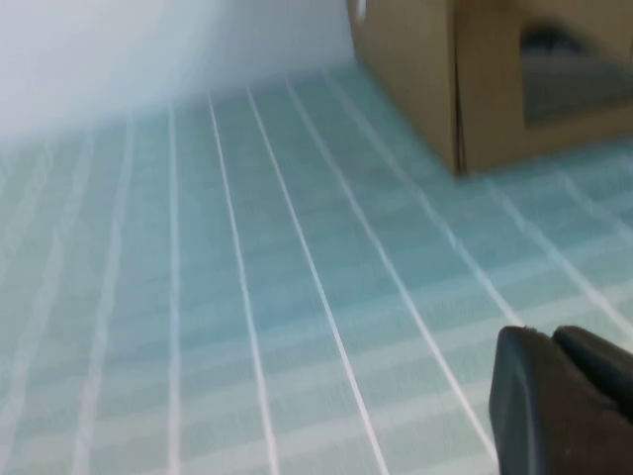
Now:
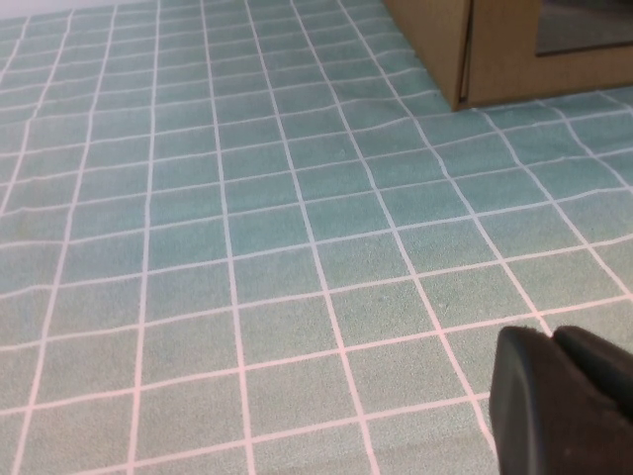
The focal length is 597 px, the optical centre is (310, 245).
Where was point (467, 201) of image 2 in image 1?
[475, 262]
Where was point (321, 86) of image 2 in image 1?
[328, 166]
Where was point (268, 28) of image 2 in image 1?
[274, 117]
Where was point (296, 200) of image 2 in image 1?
[311, 276]
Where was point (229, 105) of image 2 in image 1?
[243, 193]
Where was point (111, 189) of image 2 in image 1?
[137, 283]
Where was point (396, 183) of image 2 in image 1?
[405, 251]
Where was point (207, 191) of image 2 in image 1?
[226, 276]
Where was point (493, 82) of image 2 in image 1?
[488, 147]
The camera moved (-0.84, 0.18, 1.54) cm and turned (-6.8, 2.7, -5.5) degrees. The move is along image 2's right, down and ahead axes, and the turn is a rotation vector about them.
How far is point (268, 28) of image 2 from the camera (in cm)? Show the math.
Match in image 1: (274, 117)
Lens distortion: small
Corrected for the turn = (274, 117) rotated by (6.8, -2.7, 5.5) degrees = (260, 36)
Disparity in x = 260 - 268 = -8 px, too small to triangulate
Depth by eye ≈ 56.7 cm
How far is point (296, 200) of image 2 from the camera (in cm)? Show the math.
Match in image 1: (311, 276)
Lens distortion: small
Corrected for the turn = (311, 276) rotated by (6.8, -2.7, 5.5) degrees = (283, 204)
Disparity in x = 283 - 296 = -13 px
Pixels from centre = 283 - 310 = -27 px
Depth = (focal length * move right - pixels from centre * move ahead) / disparity = (597 * (-0.84) - (-27) * 1.54) / (-13) = (-501.48 - (-41.58)) / (-13) = -459.9 / (-13) = 35.4 cm
